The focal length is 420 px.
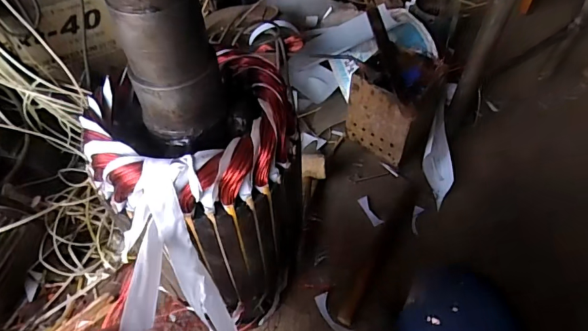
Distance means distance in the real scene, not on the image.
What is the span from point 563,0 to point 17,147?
1.80 meters

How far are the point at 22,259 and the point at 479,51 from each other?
3.734 feet

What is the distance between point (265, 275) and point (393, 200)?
2.021 ft

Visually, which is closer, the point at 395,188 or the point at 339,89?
the point at 395,188

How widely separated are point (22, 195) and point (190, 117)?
30.70 inches

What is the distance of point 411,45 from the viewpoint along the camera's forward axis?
1.16 meters

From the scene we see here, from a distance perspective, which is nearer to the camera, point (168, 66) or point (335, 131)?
point (168, 66)

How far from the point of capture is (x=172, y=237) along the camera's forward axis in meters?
0.40

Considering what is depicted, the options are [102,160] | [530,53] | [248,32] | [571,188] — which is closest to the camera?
[102,160]

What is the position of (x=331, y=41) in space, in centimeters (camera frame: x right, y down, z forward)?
(11.5, -38.0, 127.2)

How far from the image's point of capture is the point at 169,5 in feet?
1.05

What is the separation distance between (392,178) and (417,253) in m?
0.23

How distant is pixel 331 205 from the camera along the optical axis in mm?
1074

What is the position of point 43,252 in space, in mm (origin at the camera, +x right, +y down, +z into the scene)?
(-569, 198, 941)

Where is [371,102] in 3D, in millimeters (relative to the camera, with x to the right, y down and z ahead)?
(199, -161, 1064)

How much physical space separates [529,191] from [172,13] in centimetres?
109.2

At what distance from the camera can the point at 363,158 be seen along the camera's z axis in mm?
1177

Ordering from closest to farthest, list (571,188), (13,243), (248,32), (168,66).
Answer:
(168,66), (13,243), (571,188), (248,32)

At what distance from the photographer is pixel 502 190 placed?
1.19 meters

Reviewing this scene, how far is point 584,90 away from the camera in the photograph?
1.34m

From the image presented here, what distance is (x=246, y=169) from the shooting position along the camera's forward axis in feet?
1.30

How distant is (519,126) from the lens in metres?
1.19

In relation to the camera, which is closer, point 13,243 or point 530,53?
point 13,243
